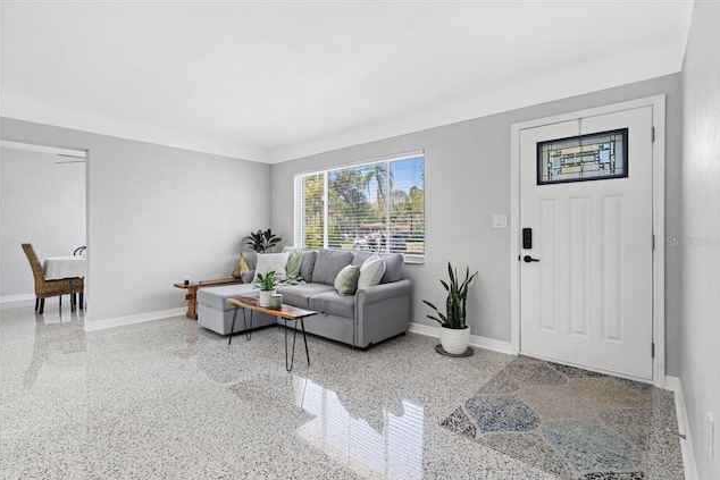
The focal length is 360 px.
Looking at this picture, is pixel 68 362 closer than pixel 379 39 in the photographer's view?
No

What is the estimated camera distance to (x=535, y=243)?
3224mm

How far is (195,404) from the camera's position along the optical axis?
2393 mm

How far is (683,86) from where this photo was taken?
2410mm

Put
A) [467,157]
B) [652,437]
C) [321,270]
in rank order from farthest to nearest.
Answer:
[321,270] → [467,157] → [652,437]

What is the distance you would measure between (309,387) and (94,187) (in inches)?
142

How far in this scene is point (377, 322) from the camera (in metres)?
3.57

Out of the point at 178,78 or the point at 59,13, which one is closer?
the point at 59,13

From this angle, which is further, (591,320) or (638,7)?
(591,320)

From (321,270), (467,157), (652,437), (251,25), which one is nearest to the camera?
(652,437)

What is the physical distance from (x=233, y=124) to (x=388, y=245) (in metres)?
2.49

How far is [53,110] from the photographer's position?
12.9 ft

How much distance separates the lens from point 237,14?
224cm

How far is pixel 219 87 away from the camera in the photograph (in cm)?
338

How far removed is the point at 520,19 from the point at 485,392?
2531 mm

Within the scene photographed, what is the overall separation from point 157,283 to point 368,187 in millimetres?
3081

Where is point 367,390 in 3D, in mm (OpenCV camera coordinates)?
(54, 1104, 2615)

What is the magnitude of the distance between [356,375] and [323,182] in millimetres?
3123

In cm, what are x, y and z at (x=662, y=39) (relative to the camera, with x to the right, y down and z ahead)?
(213, -141, 253)

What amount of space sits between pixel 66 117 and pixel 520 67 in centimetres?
475

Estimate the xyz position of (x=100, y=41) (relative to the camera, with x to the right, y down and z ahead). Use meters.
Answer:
(-1.85, -1.42, 2.56)

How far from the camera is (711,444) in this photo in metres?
1.31

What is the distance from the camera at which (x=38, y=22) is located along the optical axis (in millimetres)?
2331
